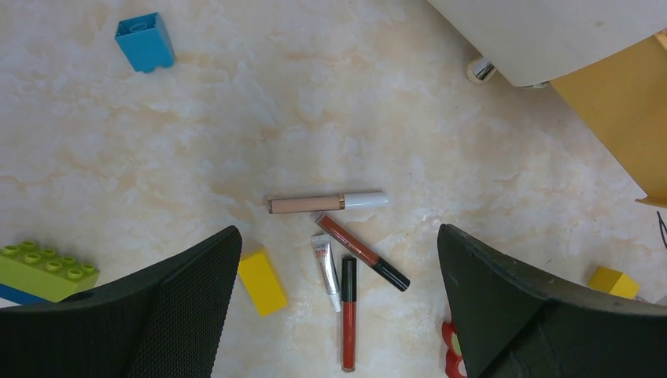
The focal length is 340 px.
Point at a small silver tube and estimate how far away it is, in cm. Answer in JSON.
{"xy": [320, 240], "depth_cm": 30.4}
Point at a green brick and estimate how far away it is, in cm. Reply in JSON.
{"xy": [42, 273], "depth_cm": 25.1}
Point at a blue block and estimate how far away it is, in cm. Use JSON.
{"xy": [142, 37], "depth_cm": 25.4}
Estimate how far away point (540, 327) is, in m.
0.073
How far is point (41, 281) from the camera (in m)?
0.251
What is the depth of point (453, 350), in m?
0.313
